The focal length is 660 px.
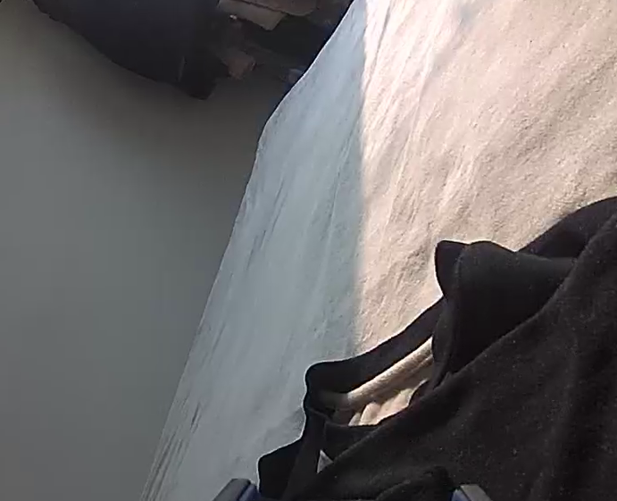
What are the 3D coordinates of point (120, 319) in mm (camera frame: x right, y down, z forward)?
(-634, 220, 2165)

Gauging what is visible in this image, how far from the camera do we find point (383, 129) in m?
0.577

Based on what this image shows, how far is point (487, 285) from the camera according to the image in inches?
8.66

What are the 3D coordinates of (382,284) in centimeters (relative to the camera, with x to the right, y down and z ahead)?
(4.5, 2.0, 40.0)

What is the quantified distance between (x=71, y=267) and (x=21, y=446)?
63.1cm

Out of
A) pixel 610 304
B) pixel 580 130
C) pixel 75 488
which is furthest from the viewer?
pixel 75 488

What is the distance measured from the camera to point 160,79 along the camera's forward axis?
2574 mm

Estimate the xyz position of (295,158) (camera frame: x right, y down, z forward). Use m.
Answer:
(-0.024, -0.161, 1.152)

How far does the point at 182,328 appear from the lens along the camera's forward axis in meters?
2.233

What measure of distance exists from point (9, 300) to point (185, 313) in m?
0.612

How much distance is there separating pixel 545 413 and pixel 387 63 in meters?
0.575

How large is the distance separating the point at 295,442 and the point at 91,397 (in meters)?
1.778

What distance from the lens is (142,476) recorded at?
1.968 m

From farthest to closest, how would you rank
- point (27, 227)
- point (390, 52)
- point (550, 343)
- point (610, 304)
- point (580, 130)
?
point (27, 227)
point (390, 52)
point (580, 130)
point (550, 343)
point (610, 304)

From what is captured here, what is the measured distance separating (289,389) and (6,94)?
91.17 inches

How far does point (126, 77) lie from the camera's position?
2.613 m

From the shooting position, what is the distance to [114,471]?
194.1cm

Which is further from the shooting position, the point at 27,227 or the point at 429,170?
the point at 27,227

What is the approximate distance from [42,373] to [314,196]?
1.544 metres

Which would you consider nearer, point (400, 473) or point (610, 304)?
point (610, 304)

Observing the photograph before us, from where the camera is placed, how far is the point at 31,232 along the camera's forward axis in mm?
2179

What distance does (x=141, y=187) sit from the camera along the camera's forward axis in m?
2.412

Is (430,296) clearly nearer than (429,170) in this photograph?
Yes
